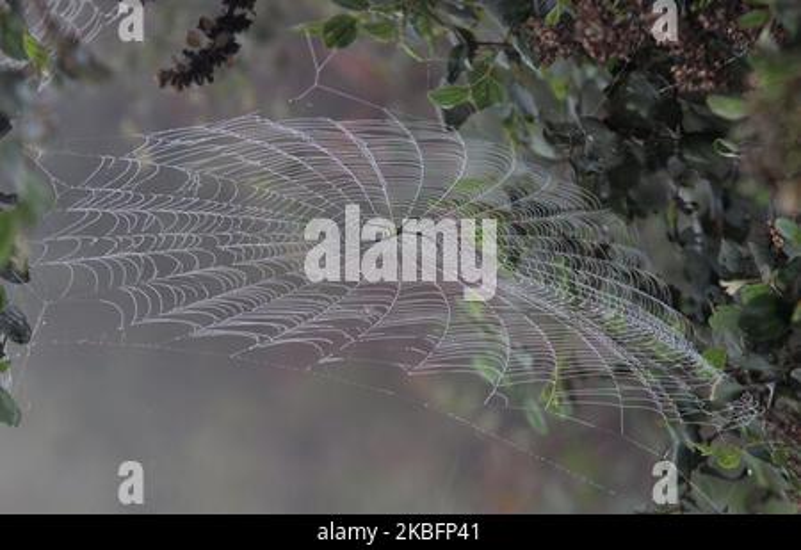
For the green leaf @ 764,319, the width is 2.3cm.
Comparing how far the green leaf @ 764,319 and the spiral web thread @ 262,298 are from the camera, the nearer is the green leaf.
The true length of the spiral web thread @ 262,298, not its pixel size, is 42.1cm.
